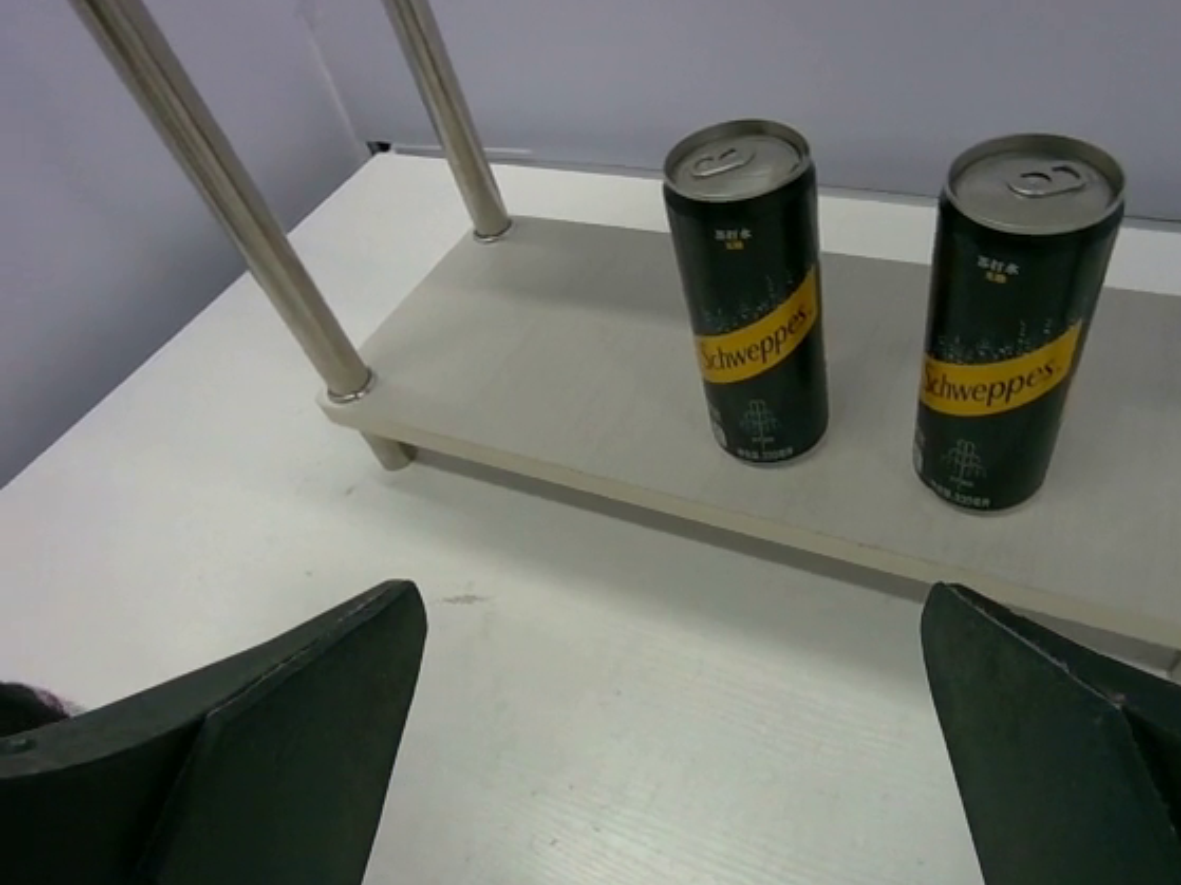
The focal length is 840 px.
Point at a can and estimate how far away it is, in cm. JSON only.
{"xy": [740, 191], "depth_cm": 28.8}
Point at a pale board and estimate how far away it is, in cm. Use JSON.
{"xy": [537, 358], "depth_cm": 47.5}
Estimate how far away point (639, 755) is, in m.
0.380
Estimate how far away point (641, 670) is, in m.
0.408
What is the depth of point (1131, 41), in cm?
50.3
